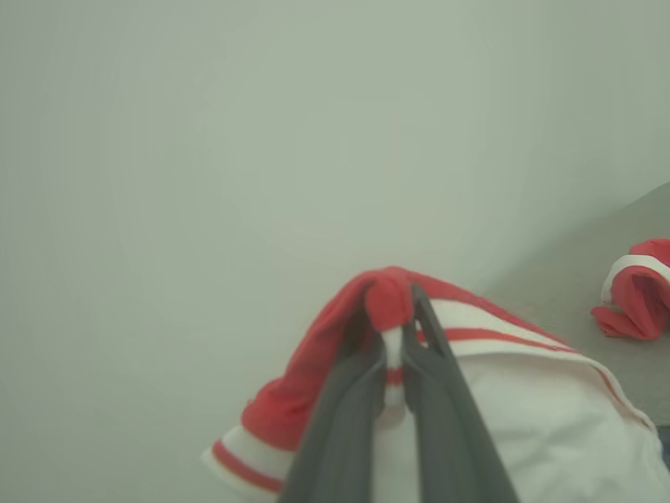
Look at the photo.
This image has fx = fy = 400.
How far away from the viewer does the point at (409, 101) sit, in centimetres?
~61.7 cm.
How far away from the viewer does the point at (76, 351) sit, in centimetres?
~48.2 cm.
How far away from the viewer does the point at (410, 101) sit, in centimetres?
~61.9 cm.
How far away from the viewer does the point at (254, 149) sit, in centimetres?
~52.3 cm.
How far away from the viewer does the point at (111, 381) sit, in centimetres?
~50.7 cm.
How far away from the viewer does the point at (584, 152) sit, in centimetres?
~89.7 cm.
